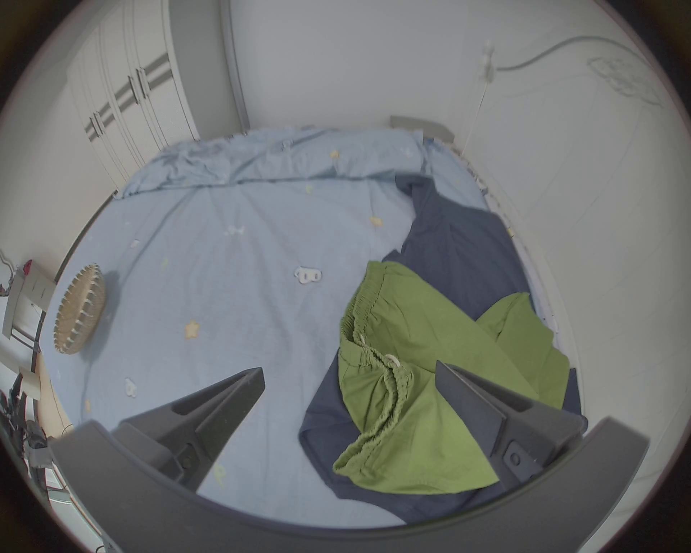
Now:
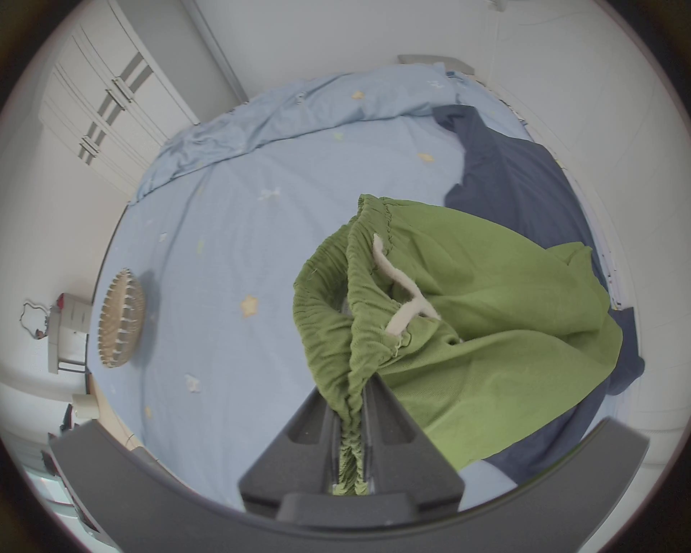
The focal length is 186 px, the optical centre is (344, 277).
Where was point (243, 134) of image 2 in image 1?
[229, 167]
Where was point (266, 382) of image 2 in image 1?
hidden
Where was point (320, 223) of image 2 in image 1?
[268, 268]
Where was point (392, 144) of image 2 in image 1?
[351, 205]
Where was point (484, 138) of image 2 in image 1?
[437, 208]
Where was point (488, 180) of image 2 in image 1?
[428, 248]
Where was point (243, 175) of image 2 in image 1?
[218, 206]
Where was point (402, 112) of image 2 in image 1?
[370, 175]
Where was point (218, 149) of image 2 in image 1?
[205, 174]
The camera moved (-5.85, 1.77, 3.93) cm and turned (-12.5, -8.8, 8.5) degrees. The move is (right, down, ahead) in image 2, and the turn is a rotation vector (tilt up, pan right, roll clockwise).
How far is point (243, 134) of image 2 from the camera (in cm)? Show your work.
Same point in image 1: (229, 167)
Lens distortion: too large to triangulate
Depth ≈ 44.2 cm
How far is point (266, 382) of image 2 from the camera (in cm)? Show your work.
Same point in image 1: hidden, so can't triangulate
Depth ≈ 24.0 cm
